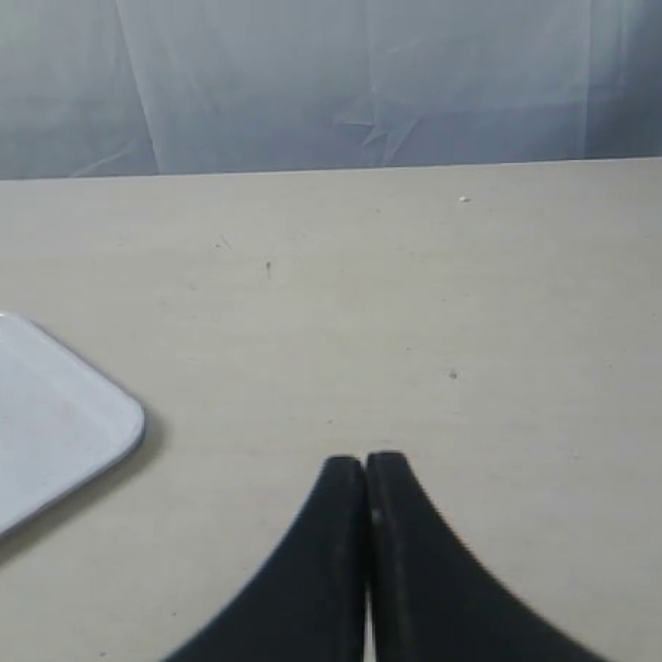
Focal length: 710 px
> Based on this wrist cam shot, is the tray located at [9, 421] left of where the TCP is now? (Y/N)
Y
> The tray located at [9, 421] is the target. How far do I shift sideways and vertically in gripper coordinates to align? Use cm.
left 18.7cm, down 11.5cm
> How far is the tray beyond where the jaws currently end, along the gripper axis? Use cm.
roughly 24.3cm
